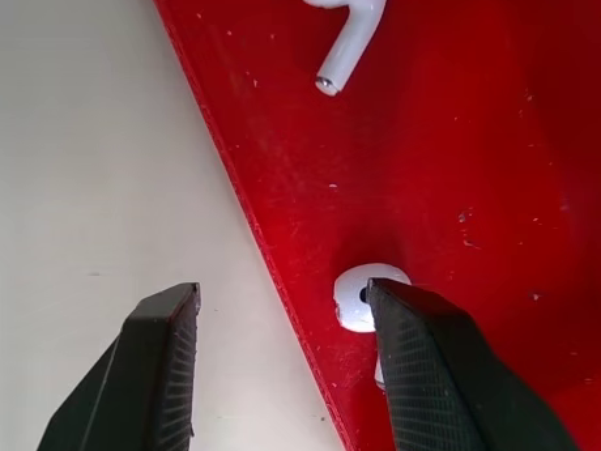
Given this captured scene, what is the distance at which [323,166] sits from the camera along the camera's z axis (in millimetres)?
138

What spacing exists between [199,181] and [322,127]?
35mm

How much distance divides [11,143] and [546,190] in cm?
14.5

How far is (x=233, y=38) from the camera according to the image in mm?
129

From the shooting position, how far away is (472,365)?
0.068 meters

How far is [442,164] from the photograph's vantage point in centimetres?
14.1

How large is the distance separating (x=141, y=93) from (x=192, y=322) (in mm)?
70

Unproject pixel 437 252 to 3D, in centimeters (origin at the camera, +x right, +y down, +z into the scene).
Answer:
(3.7, 0.8, 14.5)

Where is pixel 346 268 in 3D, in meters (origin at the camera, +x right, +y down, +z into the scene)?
(0.012, 0.012, 0.142)

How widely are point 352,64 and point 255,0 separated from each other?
0.028 meters

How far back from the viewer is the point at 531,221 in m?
0.146

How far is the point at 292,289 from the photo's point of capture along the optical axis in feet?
0.461

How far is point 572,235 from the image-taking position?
147 mm

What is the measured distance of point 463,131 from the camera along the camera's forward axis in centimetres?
14.0

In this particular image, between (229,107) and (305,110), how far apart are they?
19mm

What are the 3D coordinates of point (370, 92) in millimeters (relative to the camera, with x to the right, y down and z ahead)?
(18, -34, 136)

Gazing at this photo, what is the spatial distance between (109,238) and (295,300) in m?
0.054

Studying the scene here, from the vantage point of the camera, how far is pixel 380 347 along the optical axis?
9.8 cm
